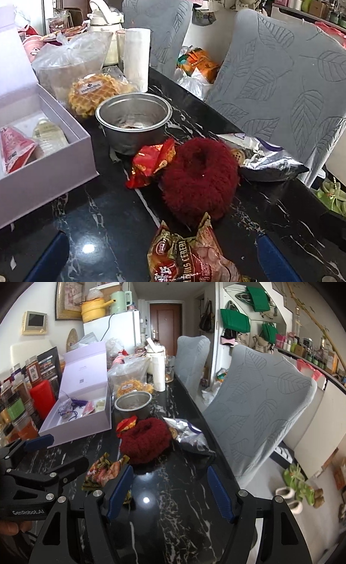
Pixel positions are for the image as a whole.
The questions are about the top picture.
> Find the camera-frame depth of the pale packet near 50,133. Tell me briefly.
292 millimeters.
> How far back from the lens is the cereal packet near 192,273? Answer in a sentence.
It's roughly 136 millimeters from the lens.
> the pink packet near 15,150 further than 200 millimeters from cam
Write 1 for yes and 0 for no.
1
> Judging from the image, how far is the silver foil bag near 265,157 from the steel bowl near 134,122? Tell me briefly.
Around 193 millimeters.
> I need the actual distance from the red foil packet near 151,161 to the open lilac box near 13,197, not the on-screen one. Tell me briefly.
Straight line: 150 millimeters.
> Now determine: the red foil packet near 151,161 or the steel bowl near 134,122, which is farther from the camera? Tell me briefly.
The steel bowl, by depth.
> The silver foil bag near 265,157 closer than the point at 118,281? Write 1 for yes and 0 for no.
0
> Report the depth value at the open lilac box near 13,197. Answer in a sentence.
The open lilac box near 13,197 sits about 186 millimeters away.
